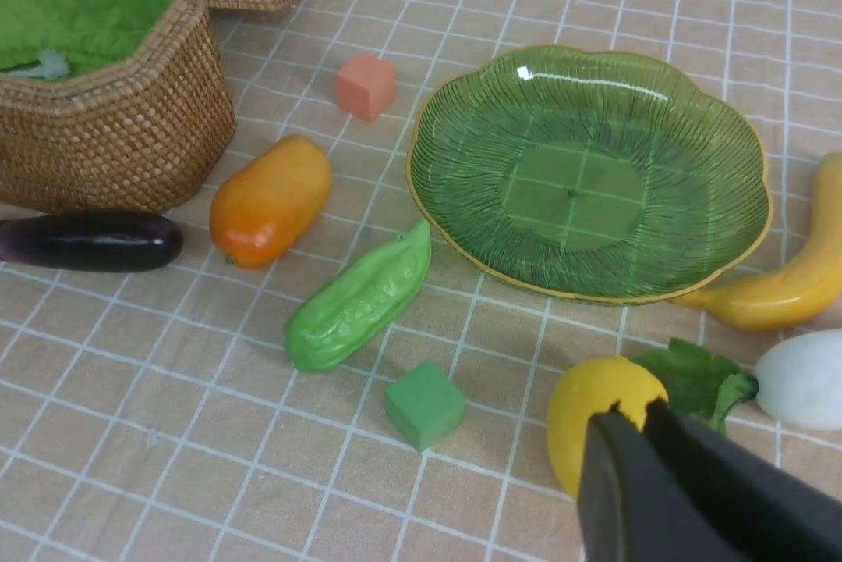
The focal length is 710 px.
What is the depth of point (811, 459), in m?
0.413
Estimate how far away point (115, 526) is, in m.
0.409
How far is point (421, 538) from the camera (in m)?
0.398
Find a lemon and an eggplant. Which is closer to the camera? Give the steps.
Lemon: at (608, 379), depth ≈ 38.3 cm
Eggplant: at (98, 240), depth ≈ 47.9 cm
Depths: 38.3 < 47.9
Closer to the camera: lemon
